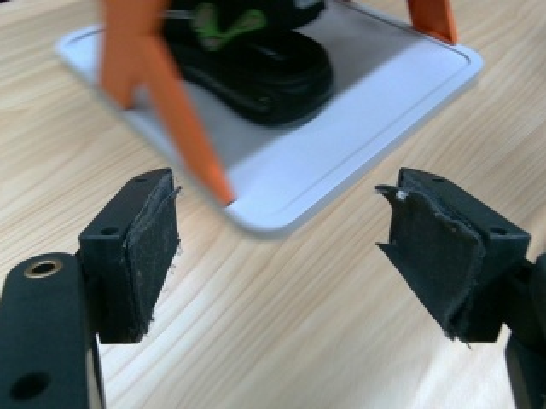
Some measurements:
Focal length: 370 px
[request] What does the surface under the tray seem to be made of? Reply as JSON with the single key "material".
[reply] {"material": "wood"}
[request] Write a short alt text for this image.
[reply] An open robot gripper above a wood-grain tabletop, facing a grey tray with orange legs and a black item.
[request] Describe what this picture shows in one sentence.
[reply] Two dark gripper fingers with frayed pads reach over a pale wood-grain surface toward a light grey tray with orange supports and a black object on it.
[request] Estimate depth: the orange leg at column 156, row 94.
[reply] 18.6cm.
